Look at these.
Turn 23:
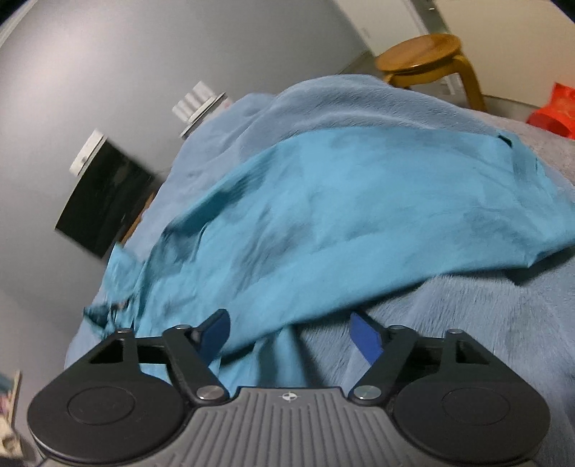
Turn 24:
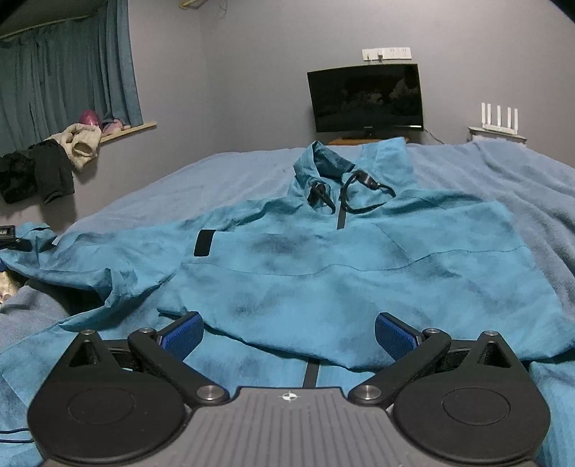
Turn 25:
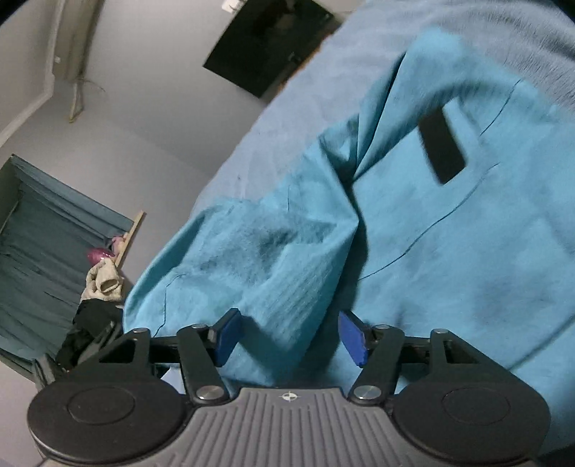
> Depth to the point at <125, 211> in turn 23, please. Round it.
1.7 m.
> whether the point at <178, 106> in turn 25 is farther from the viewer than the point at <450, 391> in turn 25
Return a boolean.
true
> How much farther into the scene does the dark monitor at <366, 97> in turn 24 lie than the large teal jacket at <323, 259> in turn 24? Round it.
It's 1.1 m deeper.
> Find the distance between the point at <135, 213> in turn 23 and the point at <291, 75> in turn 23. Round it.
They're about 1.6 m apart.
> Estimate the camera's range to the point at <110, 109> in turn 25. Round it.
I'd estimate 2.0 m.
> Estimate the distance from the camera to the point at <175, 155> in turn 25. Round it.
Around 2.3 m.
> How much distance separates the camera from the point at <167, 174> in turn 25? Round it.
Depth: 2.2 m.
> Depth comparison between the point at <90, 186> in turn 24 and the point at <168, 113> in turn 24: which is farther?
My answer is the point at <168, 113> in turn 24.
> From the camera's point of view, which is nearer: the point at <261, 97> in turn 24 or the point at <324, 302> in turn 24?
The point at <324, 302> in turn 24 is the nearer one.
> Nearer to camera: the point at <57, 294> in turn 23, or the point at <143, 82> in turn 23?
The point at <143, 82> in turn 23 sits closer.
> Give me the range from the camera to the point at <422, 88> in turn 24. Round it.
Approximately 1.4 m.
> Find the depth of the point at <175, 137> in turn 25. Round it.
Around 2.2 m.
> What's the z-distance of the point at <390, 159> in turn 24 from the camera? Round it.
I'd say 0.6 m.
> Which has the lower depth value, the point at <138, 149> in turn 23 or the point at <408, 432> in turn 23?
The point at <408, 432> in turn 23 is closest.
